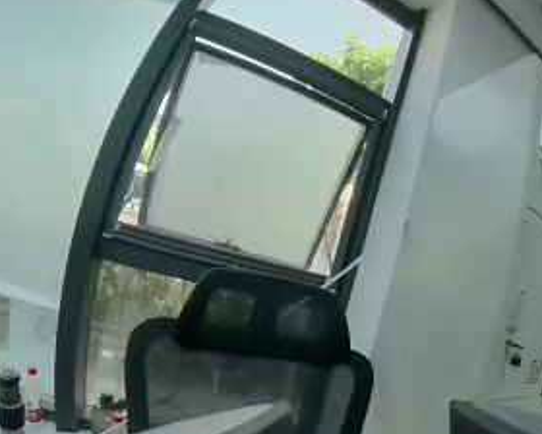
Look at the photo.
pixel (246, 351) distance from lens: 56.9 cm
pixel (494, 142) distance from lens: 58.8 cm
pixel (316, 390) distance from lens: 55.9 cm
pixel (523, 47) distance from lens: 114.5 cm
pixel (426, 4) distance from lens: 123.9 cm
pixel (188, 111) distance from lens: 120.6 cm
